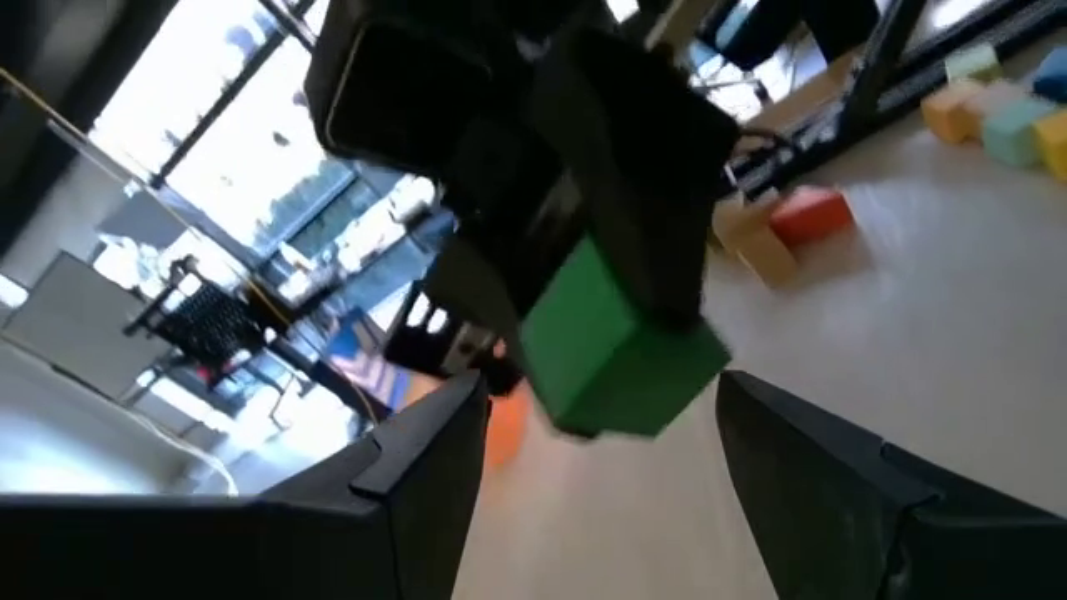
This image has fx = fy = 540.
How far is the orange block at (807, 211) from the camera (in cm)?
43.2
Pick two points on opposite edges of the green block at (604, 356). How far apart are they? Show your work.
True size ≈ 4.1 cm
Edges: (535, 305), (678, 411)
Apparent size = √((678 - 535)² + (411 - 305)²) = 178 px
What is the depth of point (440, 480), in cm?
7.8
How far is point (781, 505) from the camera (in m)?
0.081
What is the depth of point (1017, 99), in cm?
35.3
